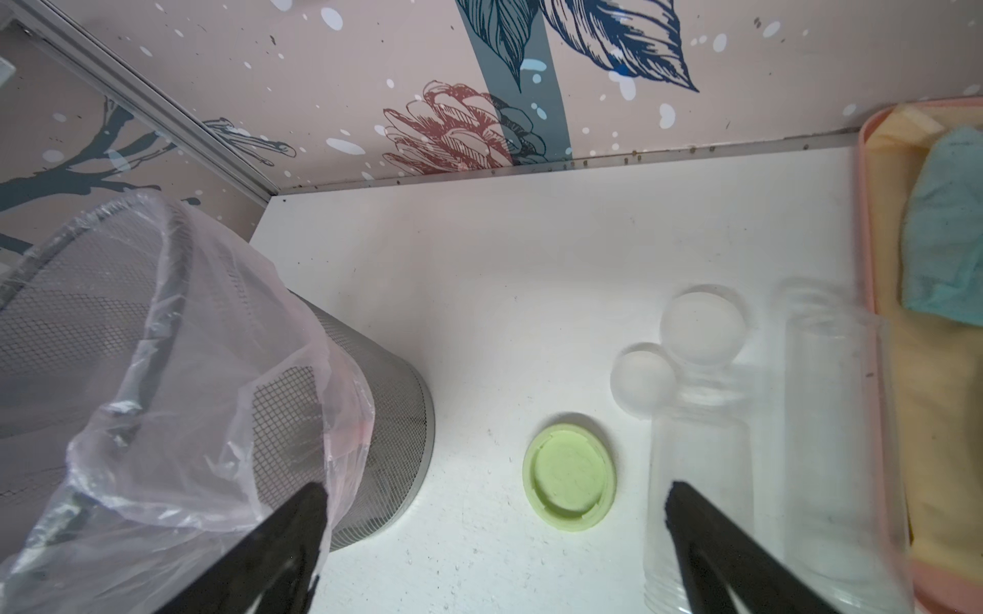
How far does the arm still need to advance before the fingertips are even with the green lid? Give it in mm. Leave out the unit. 152
